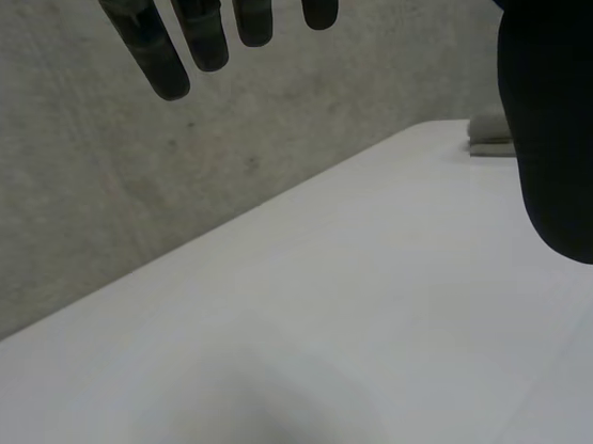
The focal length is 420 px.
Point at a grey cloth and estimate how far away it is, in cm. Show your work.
Location: (489, 132)
Endpoints: (489, 114), (491, 156)
Span in pixels = √((491 − 489)² + (156 − 114)²) = 42 px
True span ≈ 6.4 cm
Depth = focal length × true span / span in pixels = 420 × 6.4 / 42 = 64.0 cm
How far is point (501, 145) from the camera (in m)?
0.62
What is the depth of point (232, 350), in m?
0.36
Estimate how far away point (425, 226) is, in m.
0.48
